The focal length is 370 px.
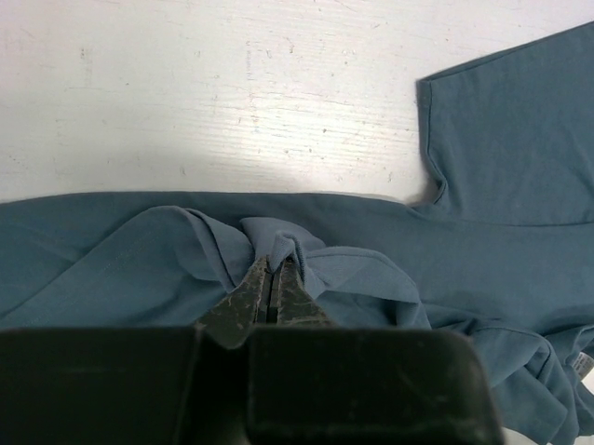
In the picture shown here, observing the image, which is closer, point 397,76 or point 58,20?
point 58,20

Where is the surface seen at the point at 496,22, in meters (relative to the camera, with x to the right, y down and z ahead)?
(0.167, -0.167, 0.307)

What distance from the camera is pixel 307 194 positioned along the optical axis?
0.953 feet

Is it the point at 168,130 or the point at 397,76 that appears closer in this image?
the point at 168,130

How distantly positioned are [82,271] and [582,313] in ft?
1.569

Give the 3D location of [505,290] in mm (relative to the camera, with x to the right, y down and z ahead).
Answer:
(203, 67, 357)

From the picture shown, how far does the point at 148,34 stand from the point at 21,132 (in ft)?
0.350

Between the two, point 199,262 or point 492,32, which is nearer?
point 199,262

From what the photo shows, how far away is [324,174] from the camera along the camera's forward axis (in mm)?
293

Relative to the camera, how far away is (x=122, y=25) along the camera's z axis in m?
0.241

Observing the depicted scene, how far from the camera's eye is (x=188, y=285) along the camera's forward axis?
0.274m

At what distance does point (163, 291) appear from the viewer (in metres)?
0.271

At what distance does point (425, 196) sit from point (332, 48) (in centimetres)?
14.4

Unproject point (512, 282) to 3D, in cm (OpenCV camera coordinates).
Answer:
(21.1, 5.9, 35.7)

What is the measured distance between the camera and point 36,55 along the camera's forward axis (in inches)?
9.13

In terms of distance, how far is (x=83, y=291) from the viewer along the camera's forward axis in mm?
260

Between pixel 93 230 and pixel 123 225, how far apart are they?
0.073 feet

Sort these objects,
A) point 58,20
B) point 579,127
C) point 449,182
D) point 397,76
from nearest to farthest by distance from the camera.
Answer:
point 58,20, point 397,76, point 449,182, point 579,127

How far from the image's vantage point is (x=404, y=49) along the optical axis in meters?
0.291

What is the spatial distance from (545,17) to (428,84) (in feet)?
0.412

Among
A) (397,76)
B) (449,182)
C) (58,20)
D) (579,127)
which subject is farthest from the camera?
(579,127)

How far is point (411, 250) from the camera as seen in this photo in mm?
324

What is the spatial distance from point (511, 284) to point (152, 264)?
0.331 metres
